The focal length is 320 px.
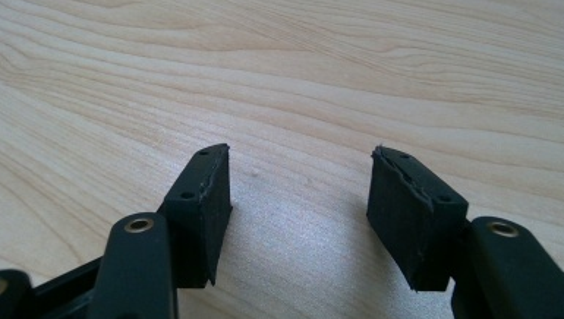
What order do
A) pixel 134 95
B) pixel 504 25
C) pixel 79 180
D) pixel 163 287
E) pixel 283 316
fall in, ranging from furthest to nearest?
1. pixel 504 25
2. pixel 134 95
3. pixel 79 180
4. pixel 283 316
5. pixel 163 287

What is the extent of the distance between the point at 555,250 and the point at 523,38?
12.3cm

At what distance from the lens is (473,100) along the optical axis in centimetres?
14.4

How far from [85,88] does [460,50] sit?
0.183 m

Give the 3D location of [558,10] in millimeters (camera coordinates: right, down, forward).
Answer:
(160, -86, 188)

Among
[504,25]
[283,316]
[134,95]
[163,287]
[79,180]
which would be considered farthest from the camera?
[504,25]

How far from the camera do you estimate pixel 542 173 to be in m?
0.122

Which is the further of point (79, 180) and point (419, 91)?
point (419, 91)

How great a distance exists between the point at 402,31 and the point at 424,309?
0.462ft

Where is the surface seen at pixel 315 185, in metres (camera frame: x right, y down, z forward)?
(0.012, 0.009, 0.116)

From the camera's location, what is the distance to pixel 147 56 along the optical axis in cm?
15.4

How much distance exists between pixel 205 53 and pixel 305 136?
71mm

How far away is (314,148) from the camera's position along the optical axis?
0.410ft

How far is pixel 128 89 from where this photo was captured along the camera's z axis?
0.461 feet

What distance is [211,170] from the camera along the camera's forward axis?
81mm

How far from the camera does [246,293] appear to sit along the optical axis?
0.305 ft

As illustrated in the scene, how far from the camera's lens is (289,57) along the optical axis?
15.7cm

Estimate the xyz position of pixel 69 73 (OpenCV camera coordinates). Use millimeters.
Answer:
(-100, -40, 146)

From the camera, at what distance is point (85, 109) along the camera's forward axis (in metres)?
0.133

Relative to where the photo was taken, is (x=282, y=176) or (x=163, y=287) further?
(x=282, y=176)

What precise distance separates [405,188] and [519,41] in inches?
5.94

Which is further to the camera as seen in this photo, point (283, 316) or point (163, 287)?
point (283, 316)

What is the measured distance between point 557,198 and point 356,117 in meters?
0.077
